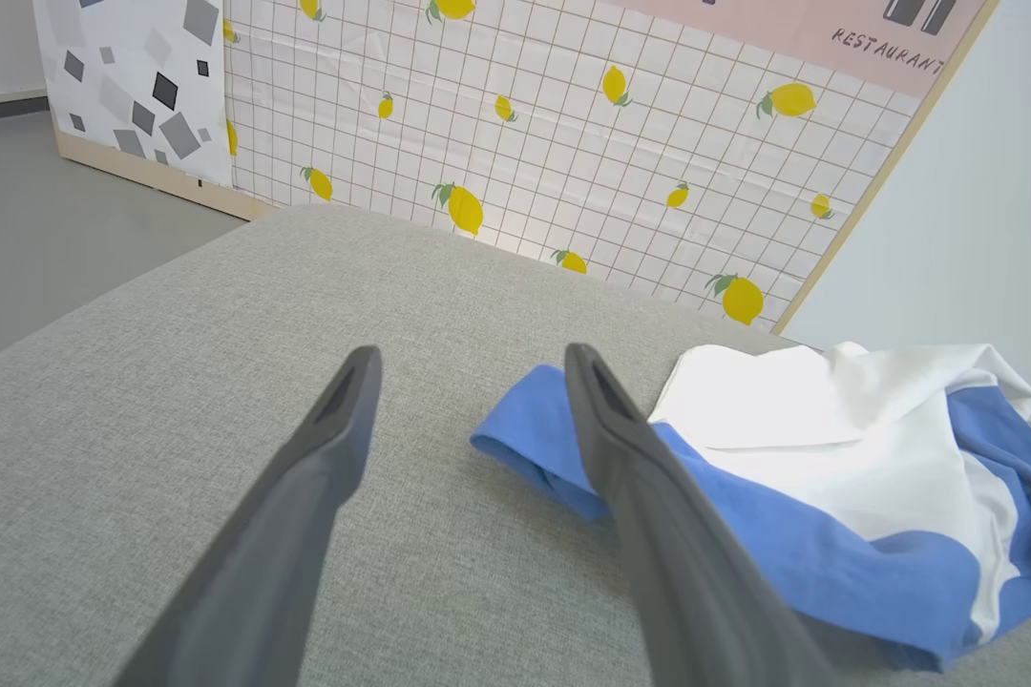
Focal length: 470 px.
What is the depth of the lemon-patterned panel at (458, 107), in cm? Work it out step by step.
Real span ≈ 122.3 cm
Endpoints: (227, 48), (855, 208)
Apparent span = √((855 - 227)² + (208 - 48)²) = 648 px
Distance from the camera = focal length × real span / apparent span = 470 × 122.3 / 648 = 88.7 cm
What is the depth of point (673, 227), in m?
0.881
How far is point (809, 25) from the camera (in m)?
0.686
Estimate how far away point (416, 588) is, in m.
0.183
